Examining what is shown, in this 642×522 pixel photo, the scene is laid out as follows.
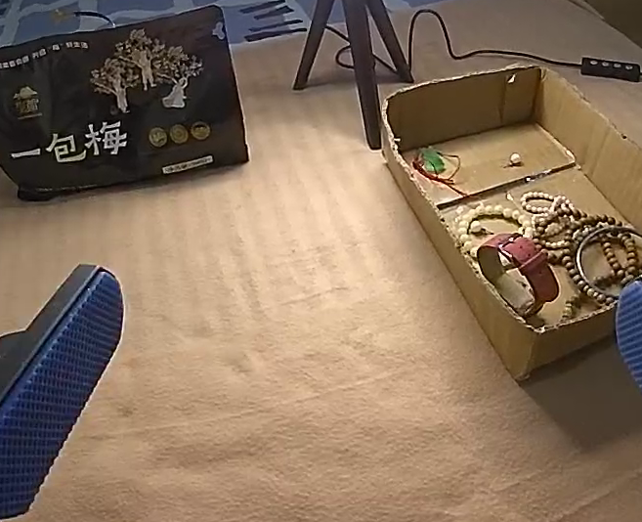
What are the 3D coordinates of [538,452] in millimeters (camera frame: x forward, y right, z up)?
(341, 128, -123)

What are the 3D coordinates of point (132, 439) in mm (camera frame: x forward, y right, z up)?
(369, -121, -121)

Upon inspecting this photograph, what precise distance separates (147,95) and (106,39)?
0.061 metres

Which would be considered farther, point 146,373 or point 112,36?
point 112,36

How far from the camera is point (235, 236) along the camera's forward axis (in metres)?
0.484

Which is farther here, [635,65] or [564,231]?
[635,65]

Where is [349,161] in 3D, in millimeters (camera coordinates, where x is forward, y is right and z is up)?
(538, 26, 89)

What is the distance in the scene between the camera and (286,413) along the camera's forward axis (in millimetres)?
376

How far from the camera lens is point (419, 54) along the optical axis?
0.657 metres

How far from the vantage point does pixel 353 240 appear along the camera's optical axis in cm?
47.2

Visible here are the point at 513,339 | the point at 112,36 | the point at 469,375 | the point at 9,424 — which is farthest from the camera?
the point at 112,36

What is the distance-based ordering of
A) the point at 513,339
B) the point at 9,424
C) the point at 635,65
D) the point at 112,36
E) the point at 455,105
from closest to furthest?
the point at 9,424, the point at 513,339, the point at 112,36, the point at 455,105, the point at 635,65

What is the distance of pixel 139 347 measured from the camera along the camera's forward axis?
16.40 inches

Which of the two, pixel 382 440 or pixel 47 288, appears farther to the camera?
pixel 47 288

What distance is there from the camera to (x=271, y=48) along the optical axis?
0.687m

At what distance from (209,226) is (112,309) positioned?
1.257 feet

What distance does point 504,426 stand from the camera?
0.355 metres

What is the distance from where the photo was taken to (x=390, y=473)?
34.4 centimetres

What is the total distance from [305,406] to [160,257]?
177mm

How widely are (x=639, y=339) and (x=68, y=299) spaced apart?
107 millimetres

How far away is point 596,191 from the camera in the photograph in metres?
0.473

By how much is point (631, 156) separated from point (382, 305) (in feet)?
0.744
